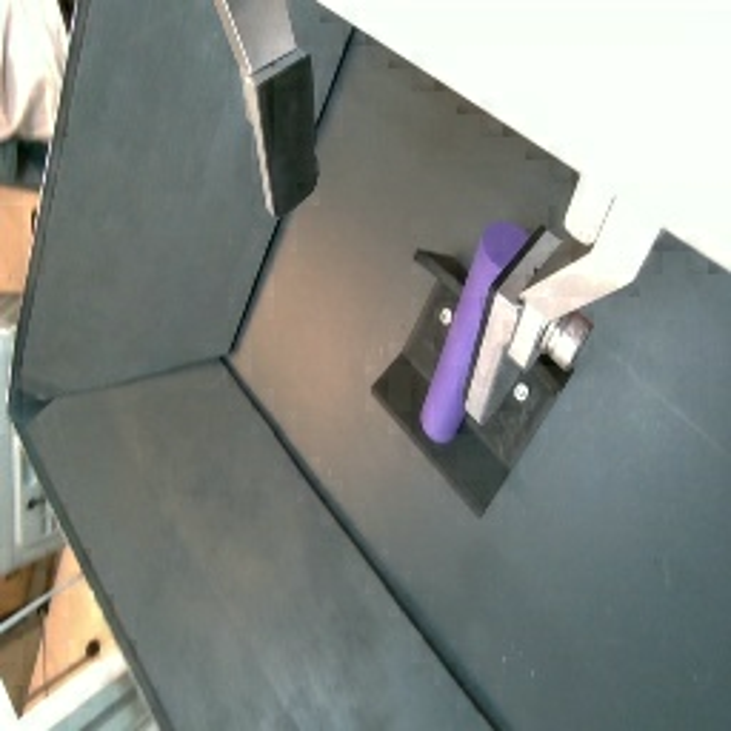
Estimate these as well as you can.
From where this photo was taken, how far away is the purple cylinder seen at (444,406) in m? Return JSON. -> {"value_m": 0.335}
